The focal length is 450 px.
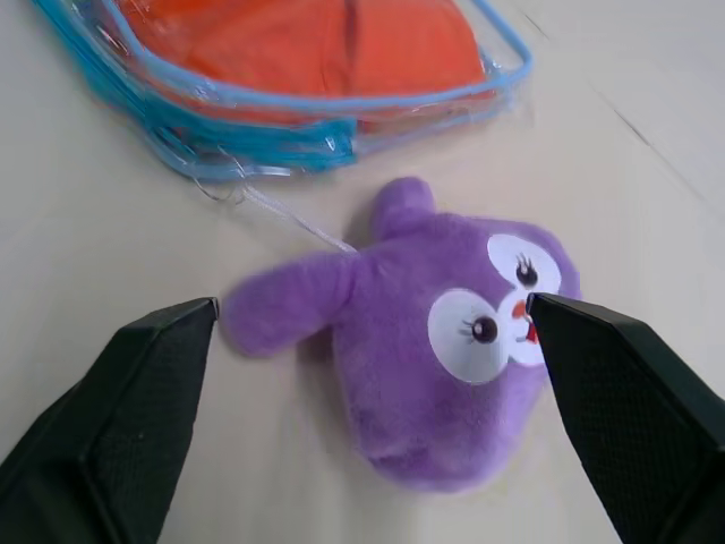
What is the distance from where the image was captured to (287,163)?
0.537 feet

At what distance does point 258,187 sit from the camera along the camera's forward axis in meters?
0.166

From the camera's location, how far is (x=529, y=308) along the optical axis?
10.1 centimetres

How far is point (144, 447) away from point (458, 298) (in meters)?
0.087

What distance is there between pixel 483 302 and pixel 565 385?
4.2cm

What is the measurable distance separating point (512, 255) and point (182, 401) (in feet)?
0.328

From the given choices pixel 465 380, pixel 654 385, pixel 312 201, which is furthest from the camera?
pixel 312 201

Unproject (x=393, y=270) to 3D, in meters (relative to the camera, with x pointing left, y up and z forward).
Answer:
(-0.012, 0.000, 0.133)

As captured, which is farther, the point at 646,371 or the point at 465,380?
the point at 465,380

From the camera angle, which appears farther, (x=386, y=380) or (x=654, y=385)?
(x=386, y=380)

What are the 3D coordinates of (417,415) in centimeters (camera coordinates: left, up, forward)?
(-1.7, -3.8, 11.6)

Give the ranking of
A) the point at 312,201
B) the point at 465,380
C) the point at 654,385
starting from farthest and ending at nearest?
the point at 312,201
the point at 465,380
the point at 654,385

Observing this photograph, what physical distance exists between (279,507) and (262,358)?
4.3 centimetres

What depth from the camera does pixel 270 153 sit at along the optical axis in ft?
0.517

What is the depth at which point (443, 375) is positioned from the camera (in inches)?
4.63

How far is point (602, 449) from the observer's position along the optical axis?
0.073 metres

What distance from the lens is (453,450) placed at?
0.374 feet

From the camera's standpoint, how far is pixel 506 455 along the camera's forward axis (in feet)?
0.392

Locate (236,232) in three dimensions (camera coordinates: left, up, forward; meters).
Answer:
(0.040, 0.013, 0.152)

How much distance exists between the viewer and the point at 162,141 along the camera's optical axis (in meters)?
0.153

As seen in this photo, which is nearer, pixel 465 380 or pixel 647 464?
pixel 647 464

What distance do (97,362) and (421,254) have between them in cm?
9.4

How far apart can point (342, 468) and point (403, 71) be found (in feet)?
0.490
